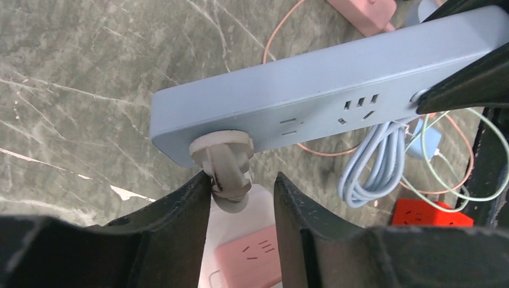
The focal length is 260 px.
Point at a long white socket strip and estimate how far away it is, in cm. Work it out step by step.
Location: (338, 89)
Endpoints: (150, 137), (492, 50)
Size in the image = sqrt((492 - 150)^2 + (137 - 50)^2) = 353 px
Actual size: about 14.9 cm
Depth = focal length * actual size / size in the image = 260 * 14.9 / 353 = 11.0 cm
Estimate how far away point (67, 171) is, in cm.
23.7
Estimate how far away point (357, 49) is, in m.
0.115
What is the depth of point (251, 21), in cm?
28.8
